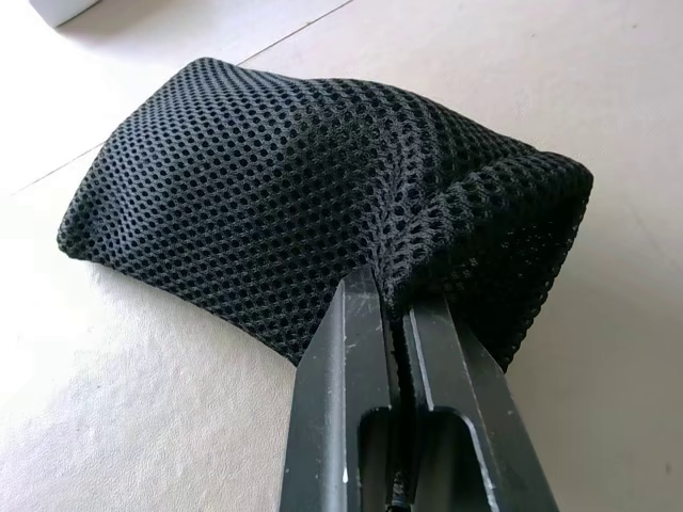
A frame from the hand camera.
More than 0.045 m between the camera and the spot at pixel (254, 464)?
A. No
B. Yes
B
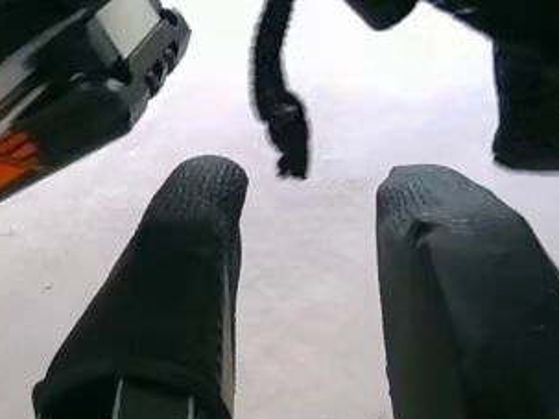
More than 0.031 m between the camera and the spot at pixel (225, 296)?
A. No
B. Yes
B
